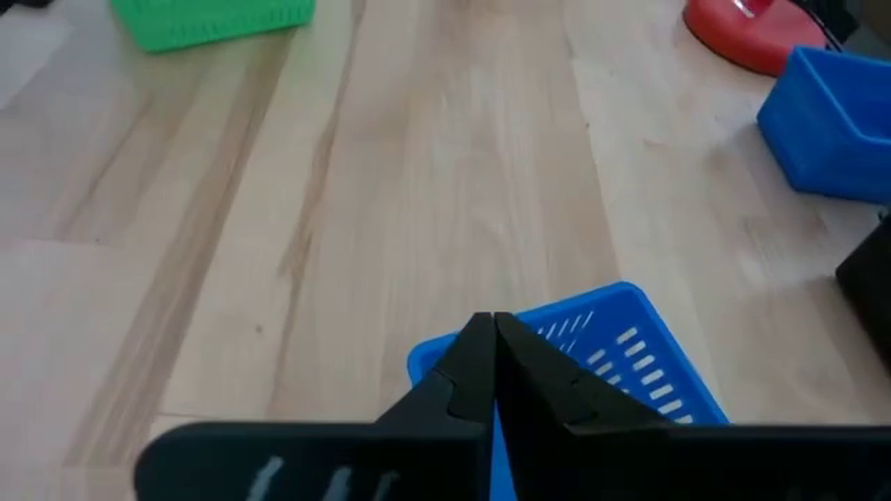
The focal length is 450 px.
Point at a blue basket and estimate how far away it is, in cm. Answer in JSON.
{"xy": [824, 117], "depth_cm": 32.7}
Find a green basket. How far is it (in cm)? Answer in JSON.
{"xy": [169, 25], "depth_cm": 29.5}
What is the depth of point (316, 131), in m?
0.298
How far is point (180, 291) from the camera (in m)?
0.222
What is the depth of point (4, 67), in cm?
28.0
